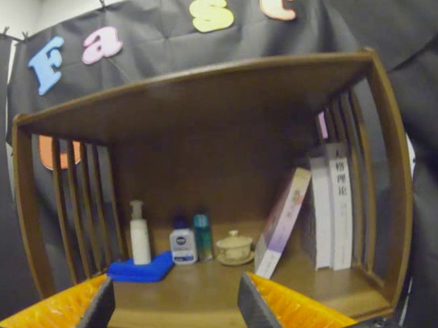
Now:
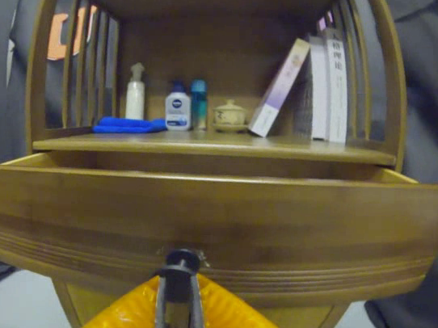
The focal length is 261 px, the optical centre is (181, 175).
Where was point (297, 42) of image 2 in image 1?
[298, 172]
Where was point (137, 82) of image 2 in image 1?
[139, 219]
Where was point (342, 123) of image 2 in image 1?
[346, 252]
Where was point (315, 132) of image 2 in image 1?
[320, 263]
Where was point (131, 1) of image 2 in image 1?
[116, 131]
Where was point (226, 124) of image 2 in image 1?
[232, 261]
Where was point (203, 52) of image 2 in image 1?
[199, 176]
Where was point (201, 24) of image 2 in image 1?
[193, 143]
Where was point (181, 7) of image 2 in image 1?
[167, 130]
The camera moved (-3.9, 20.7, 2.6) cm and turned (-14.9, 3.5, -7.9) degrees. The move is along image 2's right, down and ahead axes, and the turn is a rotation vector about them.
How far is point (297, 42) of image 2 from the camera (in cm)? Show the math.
Same point in image 1: (298, 172)
Lens distortion: too large to triangulate
Depth by eye ≈ 40.5 cm
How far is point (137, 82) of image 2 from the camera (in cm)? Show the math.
Same point in image 1: (139, 219)
Lens distortion: too large to triangulate
Depth by eye ≈ 61.3 cm
